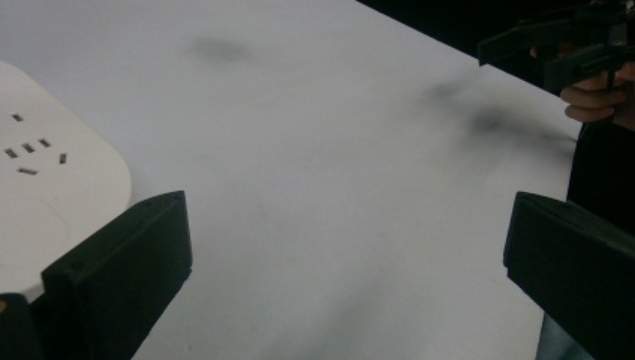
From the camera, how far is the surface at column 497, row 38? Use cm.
I'd estimate 32.3 centimeters.
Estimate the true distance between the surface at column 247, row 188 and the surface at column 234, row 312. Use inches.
Somewhere around 3.2 inches.
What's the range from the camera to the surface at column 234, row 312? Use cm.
The depth is 15.1 centimeters.
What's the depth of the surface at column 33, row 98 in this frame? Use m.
0.170 meters or so.
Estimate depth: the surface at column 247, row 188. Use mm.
Its depth is about 208 millimeters.
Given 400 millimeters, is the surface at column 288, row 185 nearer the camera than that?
Yes
